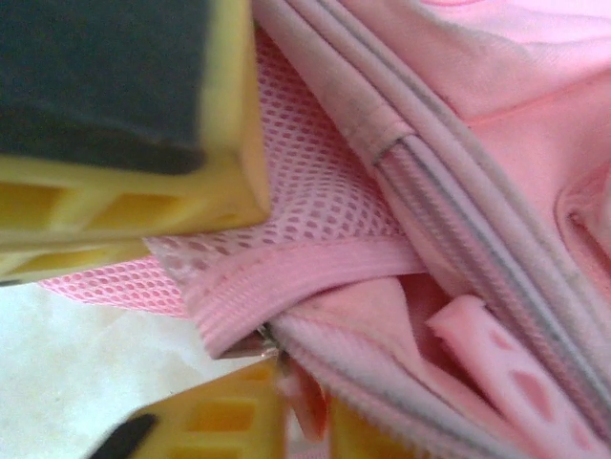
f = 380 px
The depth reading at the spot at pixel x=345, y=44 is 86 millimetres.
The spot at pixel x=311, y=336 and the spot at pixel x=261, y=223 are 23 millimetres apart.
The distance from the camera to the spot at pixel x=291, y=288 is 68 millimetres.
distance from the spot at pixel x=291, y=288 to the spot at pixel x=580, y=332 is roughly 58 millimetres
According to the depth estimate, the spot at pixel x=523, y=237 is 75 millimetres from the camera.
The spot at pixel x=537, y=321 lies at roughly 73 millimetres from the camera.
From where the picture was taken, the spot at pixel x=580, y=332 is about 74 millimetres away.
